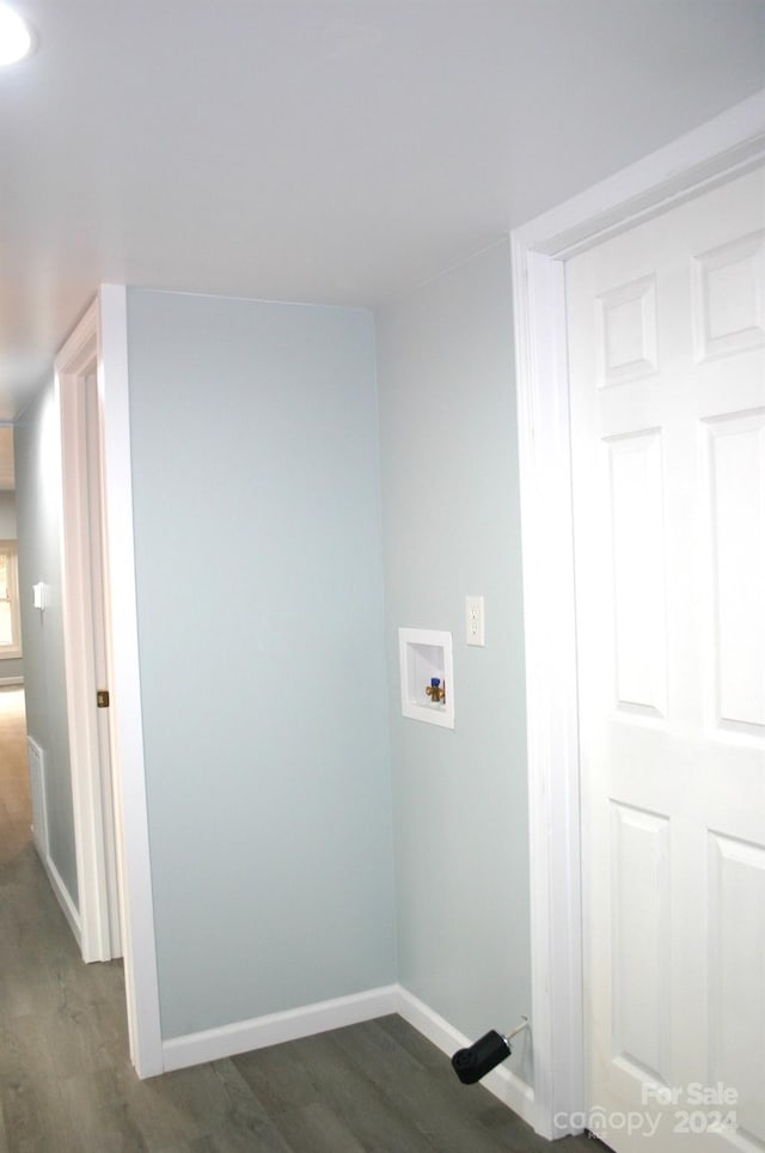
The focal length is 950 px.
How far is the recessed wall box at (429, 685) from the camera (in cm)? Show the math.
Edge pixels: (425, 629), (428, 723)
Physical size ≈ 27.9 cm
Size in the image = sqrt((428 - 425)^2 + (723 - 629)^2) = 94 px
Depth = focal length * physical size / size in the image = 950 * 27.9 / 94 = 282.0 cm
